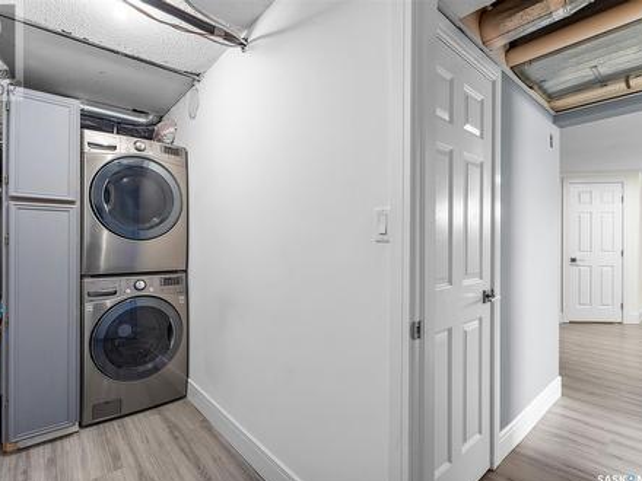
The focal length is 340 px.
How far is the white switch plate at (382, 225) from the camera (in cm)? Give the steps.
Opposite edges: (381, 208), (381, 242)
True span ≈ 12.3 cm
Span in the image = 242 - 208 = 34 px
Depth = focal length · true span / span in the image = 340 · 12.3 / 34 = 123.0 cm
